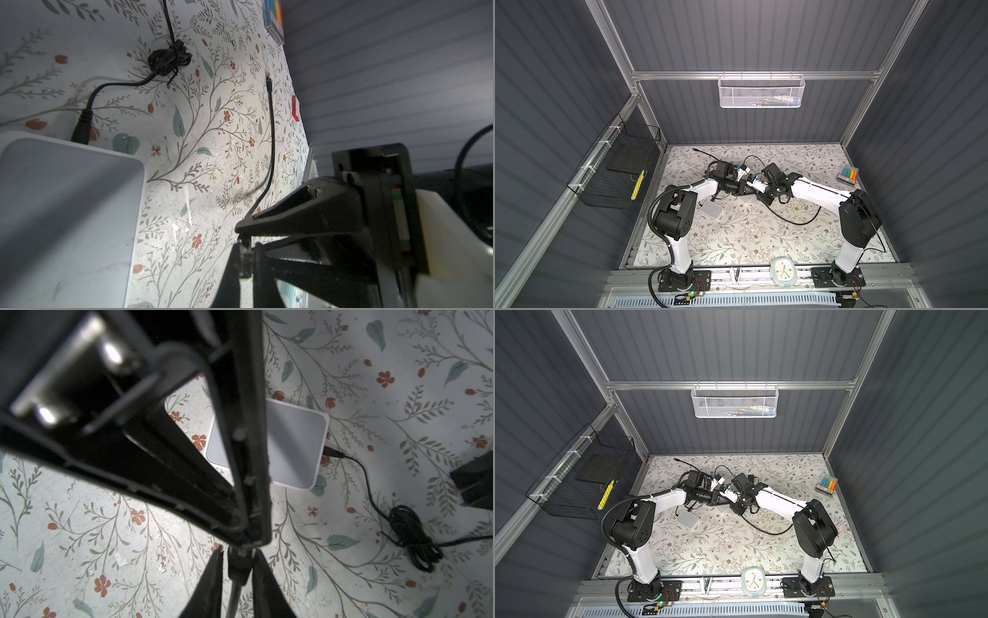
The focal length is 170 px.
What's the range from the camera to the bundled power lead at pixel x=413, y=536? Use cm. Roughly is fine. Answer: Looks like 15cm.
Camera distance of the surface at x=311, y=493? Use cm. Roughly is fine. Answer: Roughly 17cm from the viewpoint.
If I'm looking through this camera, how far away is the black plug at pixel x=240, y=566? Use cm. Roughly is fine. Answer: Approximately 8cm.
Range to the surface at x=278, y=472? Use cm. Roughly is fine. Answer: I'd say 16cm.
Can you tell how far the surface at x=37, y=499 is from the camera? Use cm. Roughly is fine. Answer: 18cm.
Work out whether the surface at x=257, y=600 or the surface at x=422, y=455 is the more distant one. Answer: That would be the surface at x=422, y=455.
